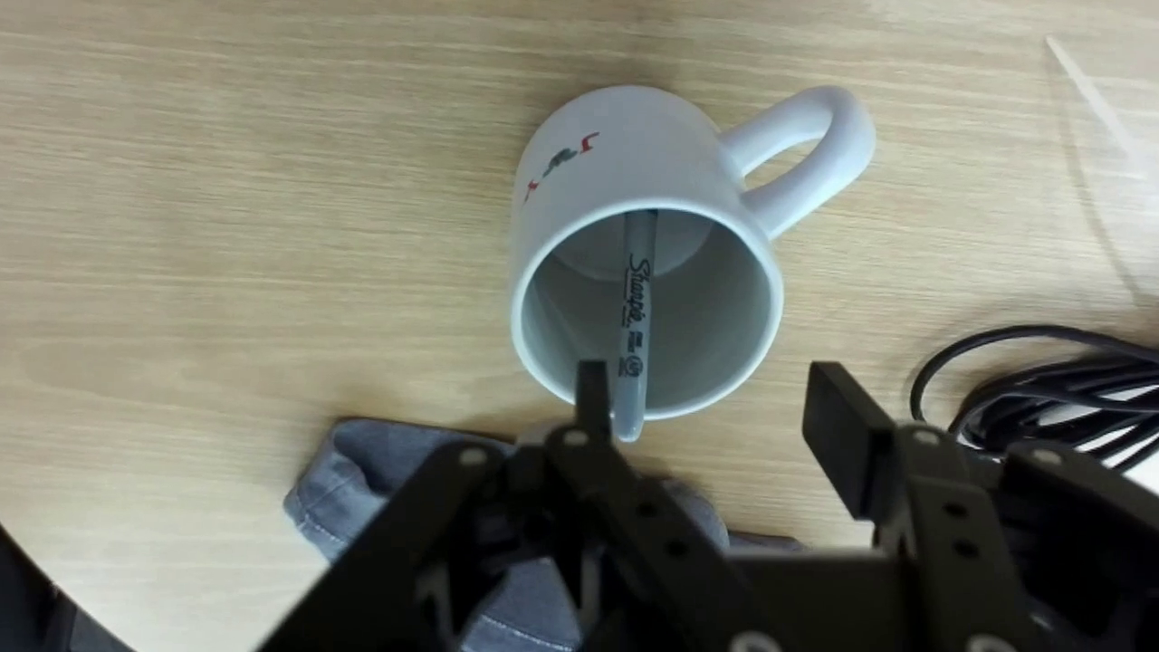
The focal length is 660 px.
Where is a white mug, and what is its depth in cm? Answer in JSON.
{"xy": [629, 152], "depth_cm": 21.9}
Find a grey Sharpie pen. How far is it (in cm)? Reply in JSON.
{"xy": [629, 392], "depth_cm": 23.6}
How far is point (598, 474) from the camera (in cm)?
11.1
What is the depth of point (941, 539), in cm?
9.0
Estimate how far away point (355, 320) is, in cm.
33.3
